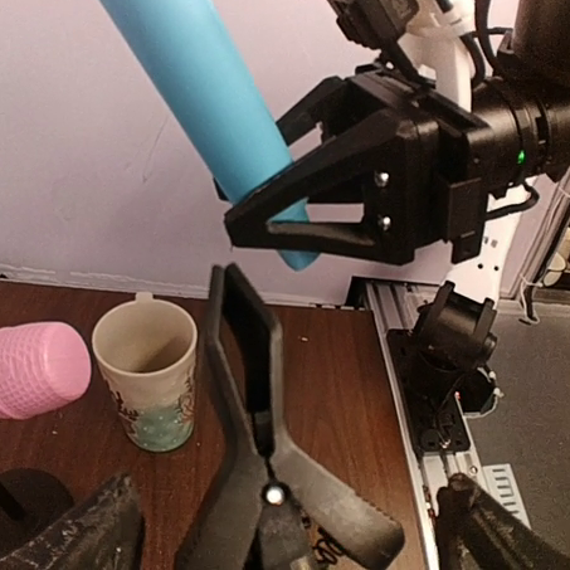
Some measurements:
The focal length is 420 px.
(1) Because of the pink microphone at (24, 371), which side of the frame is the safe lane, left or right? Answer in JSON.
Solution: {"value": "right"}
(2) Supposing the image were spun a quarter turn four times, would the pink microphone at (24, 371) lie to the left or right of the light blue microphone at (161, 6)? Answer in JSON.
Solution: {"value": "left"}
